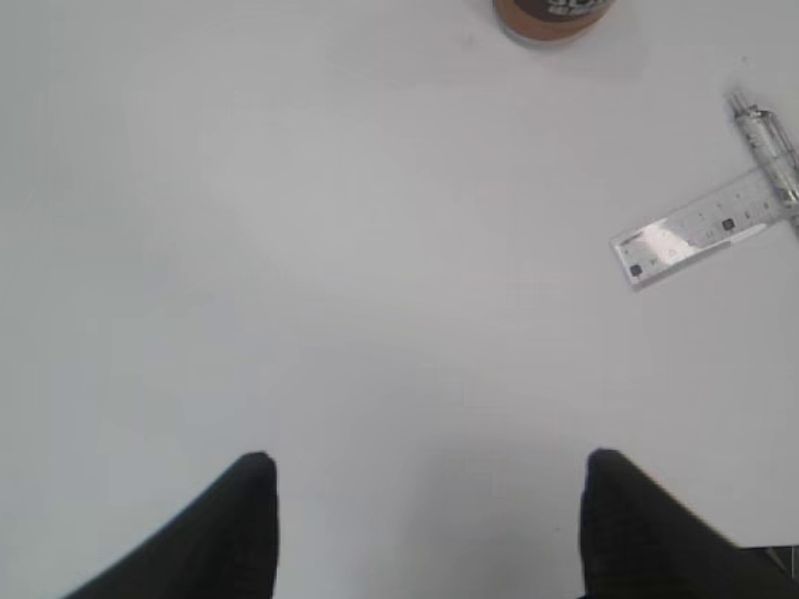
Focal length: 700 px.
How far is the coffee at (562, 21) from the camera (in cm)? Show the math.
Physical size ≈ 4.3 cm
Endpoints: (503, 21), (596, 21)
Size in pixels = 596 − 503 = 93 px
Depth = focal length × physical size / size in pixels = 700 × 4.3 / 93 = 32.4 cm
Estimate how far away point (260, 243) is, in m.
0.348
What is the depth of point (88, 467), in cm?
35.2
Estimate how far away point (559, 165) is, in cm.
35.2
